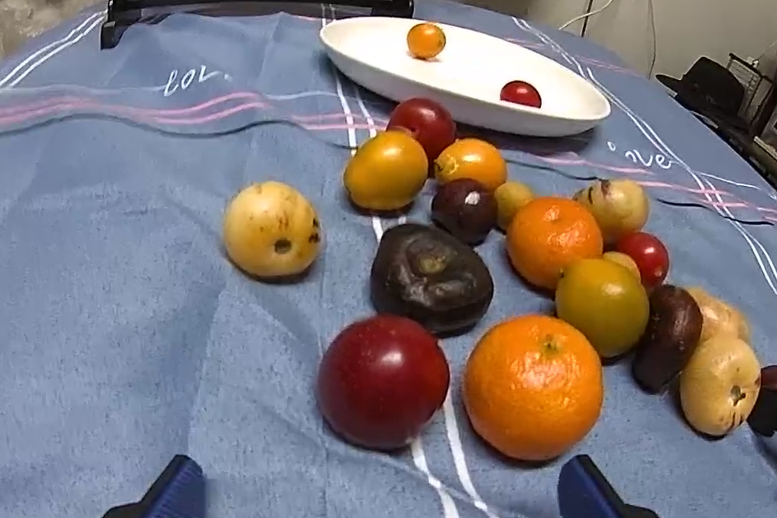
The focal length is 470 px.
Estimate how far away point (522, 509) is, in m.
0.13
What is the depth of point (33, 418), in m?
0.12
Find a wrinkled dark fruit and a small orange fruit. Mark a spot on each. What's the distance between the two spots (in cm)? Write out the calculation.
Wrinkled dark fruit: at (428, 278), depth ≈ 16.9 cm
Small orange fruit: at (471, 157), depth ≈ 22.9 cm
Gap across the image ≈ 7.6 cm
Depth gap = 22.9 − 16.9 = 6.0 cm
Distance = √(gap across the image² + depth gap²) = √(7.6² + 6.0²) = 9.7 cm
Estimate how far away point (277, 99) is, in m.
0.30
